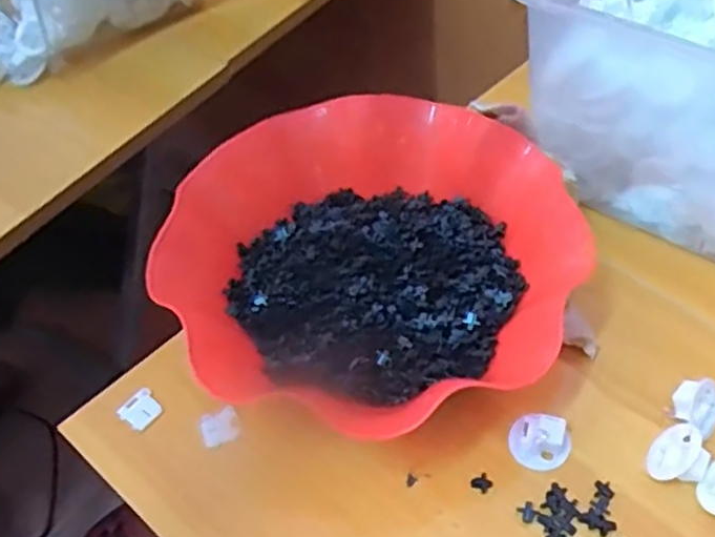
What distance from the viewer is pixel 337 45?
2.394ft

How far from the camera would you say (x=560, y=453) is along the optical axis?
14.03 inches

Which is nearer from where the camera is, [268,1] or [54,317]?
[268,1]

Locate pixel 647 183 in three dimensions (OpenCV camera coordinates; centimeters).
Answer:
(17.1, -5.0, 41.3)

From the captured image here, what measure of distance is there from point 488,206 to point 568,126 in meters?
0.066

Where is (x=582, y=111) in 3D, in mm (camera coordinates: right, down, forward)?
(130, -89, 408)

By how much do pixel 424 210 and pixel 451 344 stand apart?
3.69 inches

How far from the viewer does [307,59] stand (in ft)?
2.339

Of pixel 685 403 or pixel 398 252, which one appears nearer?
pixel 685 403

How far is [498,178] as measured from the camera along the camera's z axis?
421 millimetres

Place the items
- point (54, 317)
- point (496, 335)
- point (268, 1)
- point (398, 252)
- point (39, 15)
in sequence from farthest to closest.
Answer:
1. point (54, 317)
2. point (268, 1)
3. point (39, 15)
4. point (398, 252)
5. point (496, 335)

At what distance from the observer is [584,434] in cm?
36.2

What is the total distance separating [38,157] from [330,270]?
39.5 centimetres

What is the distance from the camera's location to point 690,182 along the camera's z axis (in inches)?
15.86

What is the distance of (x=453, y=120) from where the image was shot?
42.8cm

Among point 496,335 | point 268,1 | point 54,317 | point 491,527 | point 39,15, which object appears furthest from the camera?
point 54,317

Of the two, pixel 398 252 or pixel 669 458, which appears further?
pixel 398 252

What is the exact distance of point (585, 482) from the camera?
1.138 ft

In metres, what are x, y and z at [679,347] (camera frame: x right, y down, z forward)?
(0.193, 0.047, 0.410)

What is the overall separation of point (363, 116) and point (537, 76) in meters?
0.106

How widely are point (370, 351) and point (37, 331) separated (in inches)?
25.78

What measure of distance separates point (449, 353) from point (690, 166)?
17.7cm

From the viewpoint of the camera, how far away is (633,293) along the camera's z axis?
0.423 metres
